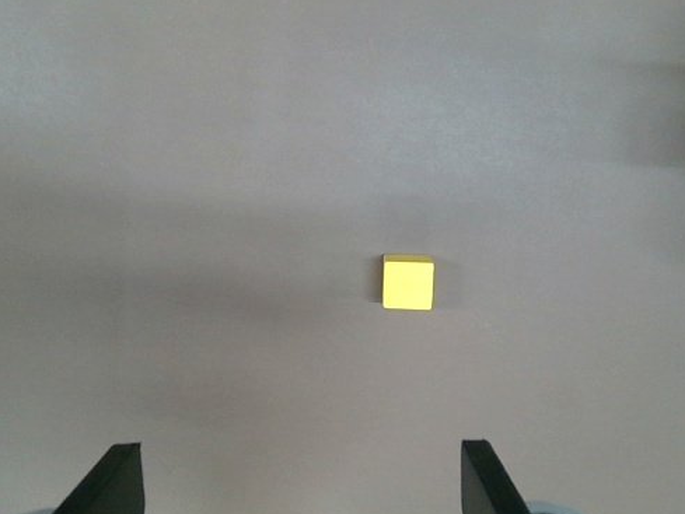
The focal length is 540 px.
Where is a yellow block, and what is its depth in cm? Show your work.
Pixel: (408, 283)
Edge pixels: (408, 255), (408, 310)
Size in pixels = 310 - 255 = 55 px
Actual size ≈ 5.6 cm
Distance from the camera = focal length · actual size / size in pixels = 540 · 5.6 / 55 = 55.0 cm
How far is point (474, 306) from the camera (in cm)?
59.8
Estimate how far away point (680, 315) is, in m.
0.587
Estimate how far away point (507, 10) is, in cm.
54.4
